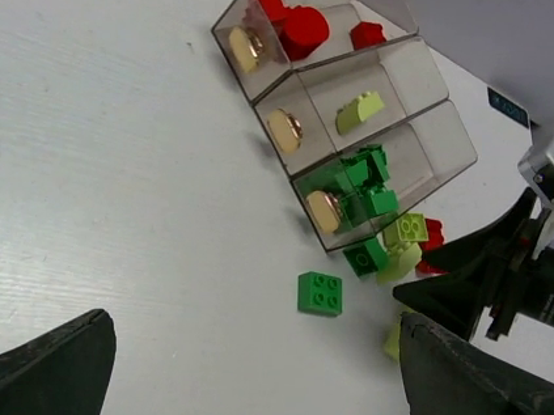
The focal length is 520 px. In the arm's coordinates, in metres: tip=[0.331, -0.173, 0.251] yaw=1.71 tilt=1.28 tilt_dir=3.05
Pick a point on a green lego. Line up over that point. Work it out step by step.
Green lego: pixel (318, 289)
Going straight down, the gripper lands at: (44, 383)
Gap right in the image ≈ 0.214 m
Gap up in the image ≈ 0.093 m
Image right, in the arm's axes = (cos(yaw), sin(yaw)) = (cos(1.71), sin(1.71)) = (-0.139, 0.990)
Image up, in the arm's axes = (-sin(yaw), cos(yaw)) = (-0.990, -0.139)
Move = gap right × image right + gap up × image up = 0.214 × (-0.139, 0.990) + 0.093 × (-0.990, -0.139) = (-0.122, 0.199) m
Goal = tip + move = (0.331, -0.173) + (-0.122, 0.199) = (0.209, 0.026) m
Length of the move = √((-0.122)² + 0.199²) = 0.233 m
Already lined up (within 0.02 m)? 0.233 ≥ 0.02, so no
